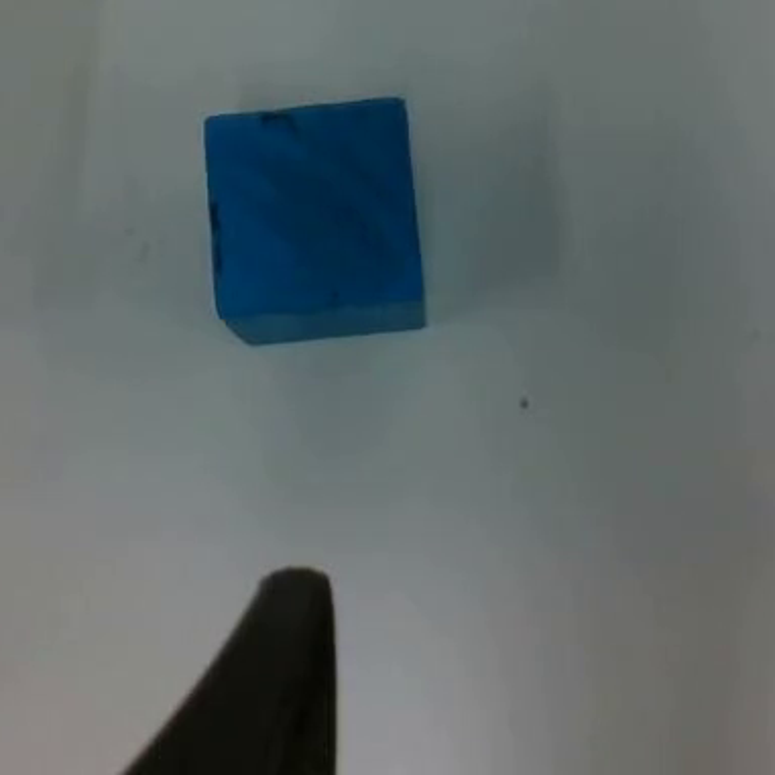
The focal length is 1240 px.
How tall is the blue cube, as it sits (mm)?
about 49 mm

